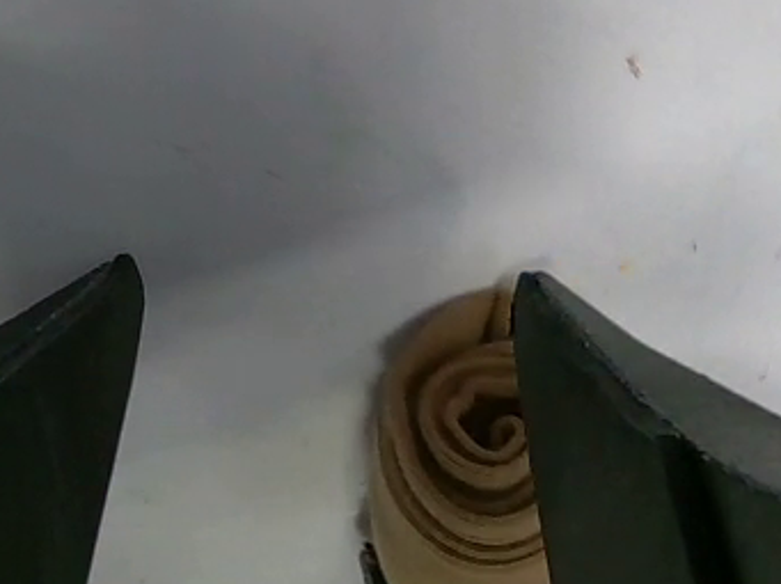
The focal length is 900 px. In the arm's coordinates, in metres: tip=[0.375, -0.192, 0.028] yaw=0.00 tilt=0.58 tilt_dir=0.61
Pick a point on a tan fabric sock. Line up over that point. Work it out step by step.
Tan fabric sock: at (452, 495)
Going straight down, the gripper lands at: (286, 234)
Offset right in the picture ≈ 0.027 m
Offset up in the picture ≈ -0.065 m
Picture right, in the arm's axes = (cos(yaw), sin(yaw)) = (cos(0.00), sin(0.00)) = (1.000, 0.000)
Picture up, in the arm's axes = (-sin(yaw), cos(yaw)) = (0.000, 1.000)
Move = offset right * picture right + offset up * picture up = 0.027 * (1.000, 0.000) + (-0.065) * (0.000, 1.000) = (0.027, -0.065) m
Target = tip + move = (0.375, -0.192) + (0.027, -0.065) = (0.402, -0.257) m
Distance to move = sqrt(0.027^2 + (-0.065)^2) = 0.070 m
Lined up before moving (within 0.02 m)? 0.070 >= 0.02, so no
